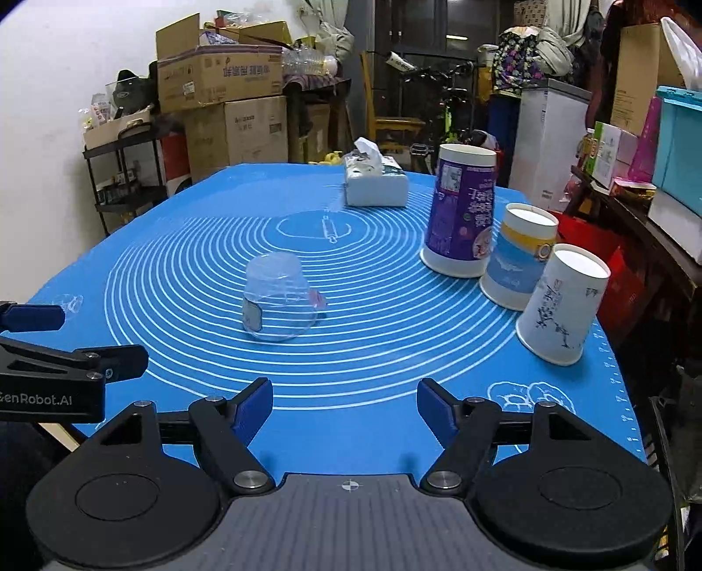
1. How far away does the spot at pixel (341, 437) sit from the point where this was shot?
18.3 centimetres.
2. is the spot at pixel (116, 371) closer than 7 centimetres to the camera
Reply YES or NO.
NO.
3. What is the distance between the camera and the spot at pixel (548, 352)?
22.3 centimetres.
4. Camera-to-spot at pixel (549, 74) range?
132.7 centimetres.
